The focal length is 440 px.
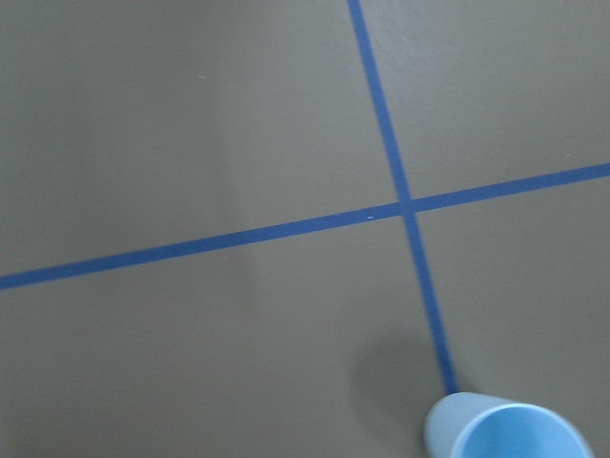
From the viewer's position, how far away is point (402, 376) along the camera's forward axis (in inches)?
12.29

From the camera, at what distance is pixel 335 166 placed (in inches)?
13.06

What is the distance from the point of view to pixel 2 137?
0.334 metres

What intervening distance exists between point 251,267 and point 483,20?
26.4 centimetres

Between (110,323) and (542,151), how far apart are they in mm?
344

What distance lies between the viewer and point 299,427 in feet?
1.010

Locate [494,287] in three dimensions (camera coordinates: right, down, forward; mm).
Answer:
(137, 41, 321)

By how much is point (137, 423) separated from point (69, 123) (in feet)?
0.741

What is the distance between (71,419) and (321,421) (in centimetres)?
17.5

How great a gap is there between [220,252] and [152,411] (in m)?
0.120

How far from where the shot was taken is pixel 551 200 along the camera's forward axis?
1.079 ft

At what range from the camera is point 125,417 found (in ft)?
1.010

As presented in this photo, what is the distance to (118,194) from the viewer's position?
32.9 cm

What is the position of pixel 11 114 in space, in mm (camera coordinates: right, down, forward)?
(-224, -89, 336)

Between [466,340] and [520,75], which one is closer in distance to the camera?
[466,340]

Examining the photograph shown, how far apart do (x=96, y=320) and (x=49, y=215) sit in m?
0.086

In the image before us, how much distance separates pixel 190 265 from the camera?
0.322 metres

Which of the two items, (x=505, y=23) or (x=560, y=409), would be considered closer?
(x=560, y=409)

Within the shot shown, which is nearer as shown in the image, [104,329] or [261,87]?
[104,329]

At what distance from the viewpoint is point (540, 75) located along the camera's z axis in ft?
1.121

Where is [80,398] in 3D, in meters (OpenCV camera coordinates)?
(-0.157, 0.117, 0.309)
